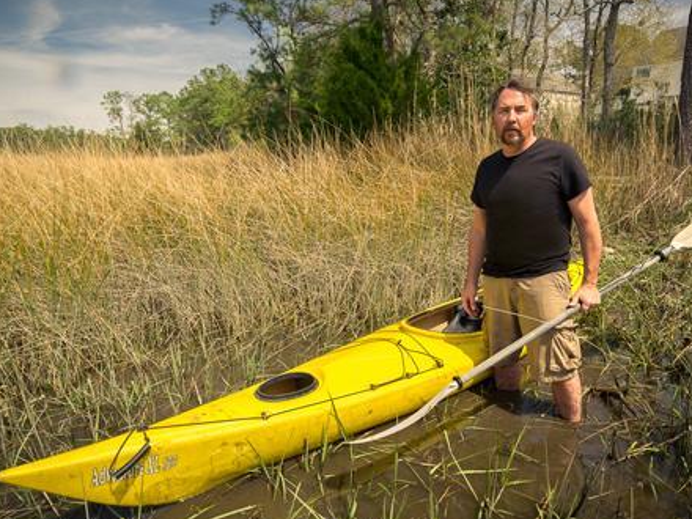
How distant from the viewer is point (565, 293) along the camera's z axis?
9.02 feet

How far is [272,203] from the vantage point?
5.52 meters

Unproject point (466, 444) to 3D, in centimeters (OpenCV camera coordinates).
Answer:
(70, 106, 275)

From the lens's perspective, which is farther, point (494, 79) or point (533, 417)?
point (494, 79)

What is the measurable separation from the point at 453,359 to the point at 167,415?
6.04ft

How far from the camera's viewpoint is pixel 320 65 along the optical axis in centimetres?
1947

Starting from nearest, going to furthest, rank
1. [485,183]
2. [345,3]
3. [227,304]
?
[485,183]
[227,304]
[345,3]

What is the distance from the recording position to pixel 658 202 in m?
5.93

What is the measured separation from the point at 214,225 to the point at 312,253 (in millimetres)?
1048

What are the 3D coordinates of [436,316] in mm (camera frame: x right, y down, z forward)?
(680, 425, 3575)

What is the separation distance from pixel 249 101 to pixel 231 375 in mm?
23647

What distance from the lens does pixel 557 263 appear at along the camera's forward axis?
8.93ft

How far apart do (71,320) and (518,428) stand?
10.2 ft

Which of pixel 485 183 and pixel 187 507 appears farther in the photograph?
pixel 485 183

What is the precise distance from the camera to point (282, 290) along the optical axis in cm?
458

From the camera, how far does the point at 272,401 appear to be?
2.56 meters

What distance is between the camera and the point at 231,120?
38652 mm

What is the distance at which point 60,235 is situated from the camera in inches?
172

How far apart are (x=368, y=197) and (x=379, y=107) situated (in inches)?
206

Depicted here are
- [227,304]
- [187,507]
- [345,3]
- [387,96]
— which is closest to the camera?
[187,507]

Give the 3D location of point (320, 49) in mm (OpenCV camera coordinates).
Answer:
(-965, -8222, 19090)

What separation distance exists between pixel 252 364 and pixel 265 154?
14.7 feet

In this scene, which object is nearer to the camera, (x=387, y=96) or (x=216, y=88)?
(x=387, y=96)
